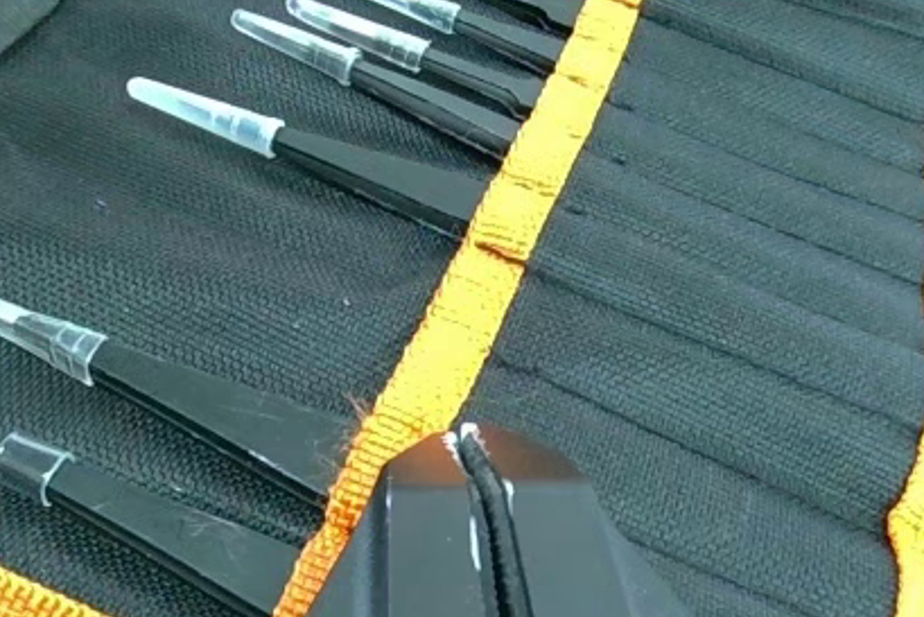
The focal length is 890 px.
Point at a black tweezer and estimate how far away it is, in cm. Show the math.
Pixel: (473, 123)
Edges: (238, 10), (510, 142)
Size in pixels = √((510 − 238)² + (142 − 10)²) = 302 px
Actual size ≈ 5.0 cm
Distance = focal length × actual size / size in pixels = 890 × 5.0 / 302 = 14.7 cm
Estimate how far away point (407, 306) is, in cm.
12.0
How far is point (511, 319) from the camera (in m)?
0.12
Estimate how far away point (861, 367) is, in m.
0.12
